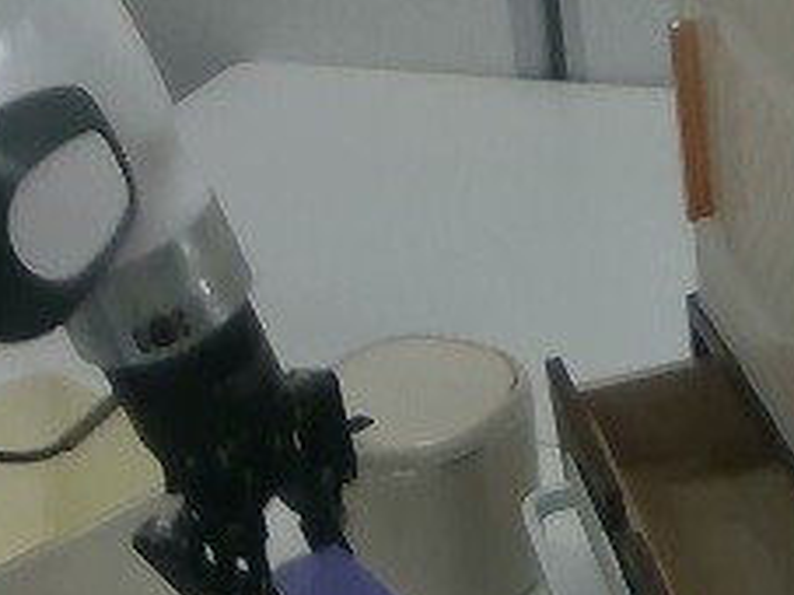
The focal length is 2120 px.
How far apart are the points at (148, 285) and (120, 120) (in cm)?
7.2
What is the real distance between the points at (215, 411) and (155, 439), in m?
0.03
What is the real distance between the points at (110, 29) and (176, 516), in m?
0.22
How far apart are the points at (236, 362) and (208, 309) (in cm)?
3.4
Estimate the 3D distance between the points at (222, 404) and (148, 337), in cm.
5.0
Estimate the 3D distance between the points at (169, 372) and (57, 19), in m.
0.17
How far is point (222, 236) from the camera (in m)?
0.93
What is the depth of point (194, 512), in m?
0.98
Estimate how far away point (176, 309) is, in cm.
91.7
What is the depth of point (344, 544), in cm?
106.0
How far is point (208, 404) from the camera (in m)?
0.95
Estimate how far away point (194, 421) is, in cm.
95.3
